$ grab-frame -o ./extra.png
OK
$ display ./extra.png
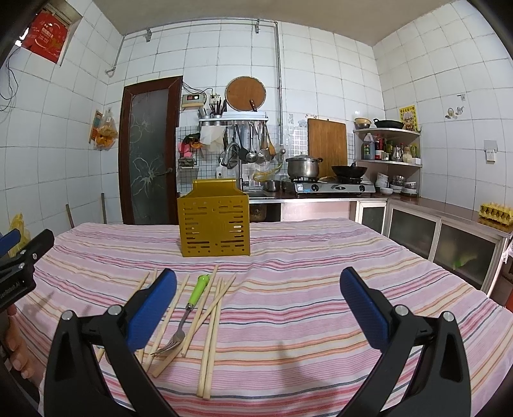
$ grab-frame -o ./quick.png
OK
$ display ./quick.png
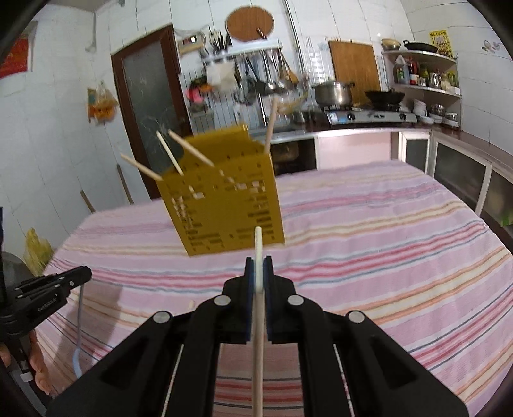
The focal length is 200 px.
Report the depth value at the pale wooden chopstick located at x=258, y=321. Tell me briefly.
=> 101 mm or so.
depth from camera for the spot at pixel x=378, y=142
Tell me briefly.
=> It's 1015 mm away.
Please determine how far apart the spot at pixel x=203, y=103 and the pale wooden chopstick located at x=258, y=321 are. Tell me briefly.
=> About 1540 mm.
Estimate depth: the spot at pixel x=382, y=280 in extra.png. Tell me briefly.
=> Roughly 276 mm from the viewpoint.
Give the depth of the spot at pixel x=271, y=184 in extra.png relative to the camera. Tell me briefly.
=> About 1685 mm.
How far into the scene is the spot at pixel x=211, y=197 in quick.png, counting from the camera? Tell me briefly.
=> About 247 mm from the camera.
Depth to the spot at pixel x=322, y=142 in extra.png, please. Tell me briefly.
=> Depth: 1764 mm.
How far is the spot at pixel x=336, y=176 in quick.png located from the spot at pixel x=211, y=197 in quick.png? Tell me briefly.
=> Roughly 292 mm in a straight line.
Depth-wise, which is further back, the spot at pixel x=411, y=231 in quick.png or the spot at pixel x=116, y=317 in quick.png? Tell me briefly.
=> The spot at pixel x=411, y=231 in quick.png is more distant.
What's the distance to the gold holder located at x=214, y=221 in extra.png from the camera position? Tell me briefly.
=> Close to 409 mm.
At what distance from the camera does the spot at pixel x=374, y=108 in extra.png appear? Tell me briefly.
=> The depth is 1798 mm.
